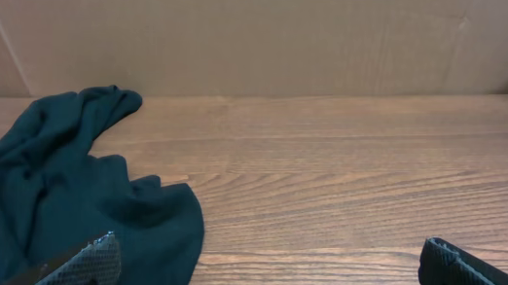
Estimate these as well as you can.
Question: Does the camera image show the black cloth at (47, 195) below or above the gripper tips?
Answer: The black cloth at (47, 195) appears above the gripper tips in the camera image.

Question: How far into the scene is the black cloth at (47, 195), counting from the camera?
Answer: The black cloth at (47, 195) sits about 0.314 m away.

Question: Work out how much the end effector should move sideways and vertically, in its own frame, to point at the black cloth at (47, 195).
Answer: To line the gripper up with the black cloth at (47, 195) in its own frame, it should move 0.225 m left and 0.119 m down.

